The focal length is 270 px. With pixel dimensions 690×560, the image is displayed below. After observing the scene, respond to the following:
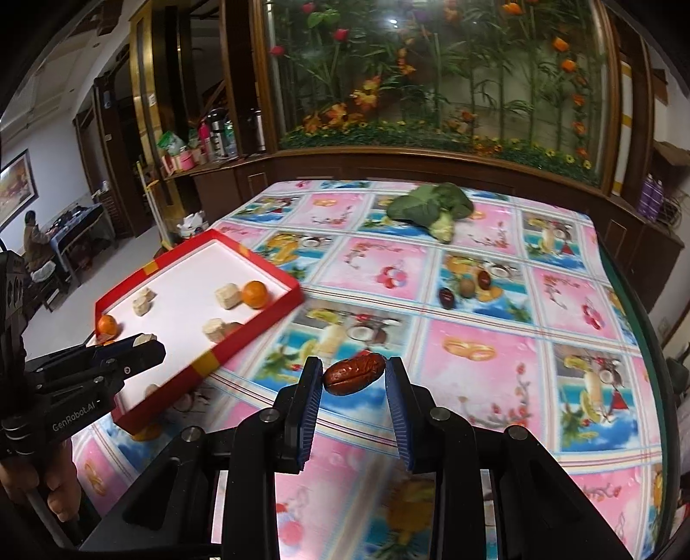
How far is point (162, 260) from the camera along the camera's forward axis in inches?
14.23

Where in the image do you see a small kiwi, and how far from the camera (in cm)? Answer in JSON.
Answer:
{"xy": [466, 287], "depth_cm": 28.4}

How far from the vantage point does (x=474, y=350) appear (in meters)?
0.235

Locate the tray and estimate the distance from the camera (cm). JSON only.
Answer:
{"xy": [276, 280], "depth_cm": 32.6}

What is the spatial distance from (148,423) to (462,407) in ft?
0.968

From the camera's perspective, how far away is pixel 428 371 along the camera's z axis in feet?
0.733

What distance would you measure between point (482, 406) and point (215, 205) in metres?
1.788

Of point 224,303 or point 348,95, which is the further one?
point 348,95

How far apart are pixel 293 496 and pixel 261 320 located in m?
0.172

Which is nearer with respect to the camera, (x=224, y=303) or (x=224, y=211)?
(x=224, y=303)

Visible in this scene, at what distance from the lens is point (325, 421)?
19.5 cm

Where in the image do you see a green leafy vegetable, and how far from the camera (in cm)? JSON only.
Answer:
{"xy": [431, 205], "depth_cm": 37.6}

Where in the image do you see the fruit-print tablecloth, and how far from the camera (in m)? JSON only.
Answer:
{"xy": [496, 345], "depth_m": 0.235}

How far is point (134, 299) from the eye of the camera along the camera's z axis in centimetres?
32.0

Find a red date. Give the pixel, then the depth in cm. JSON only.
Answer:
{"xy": [355, 374], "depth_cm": 11.2}

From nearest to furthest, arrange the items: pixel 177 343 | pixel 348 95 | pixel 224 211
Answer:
pixel 177 343
pixel 348 95
pixel 224 211

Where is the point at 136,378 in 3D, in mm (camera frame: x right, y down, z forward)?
(-248, 97, 221)

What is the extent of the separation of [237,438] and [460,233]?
0.428 meters

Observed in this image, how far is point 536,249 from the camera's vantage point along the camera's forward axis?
1.182ft

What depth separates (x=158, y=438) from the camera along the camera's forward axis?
0.174m

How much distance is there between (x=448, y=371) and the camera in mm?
220

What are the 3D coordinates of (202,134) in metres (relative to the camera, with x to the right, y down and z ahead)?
(-1.086, -1.169, 1.443)
